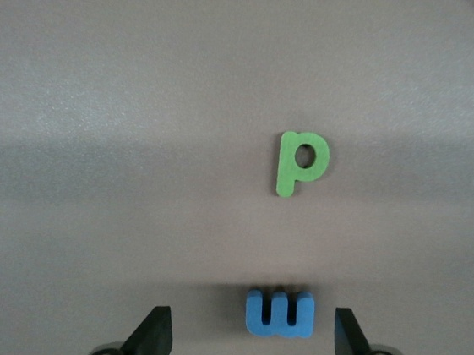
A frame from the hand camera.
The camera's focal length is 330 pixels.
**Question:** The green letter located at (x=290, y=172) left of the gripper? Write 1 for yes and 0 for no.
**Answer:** 0

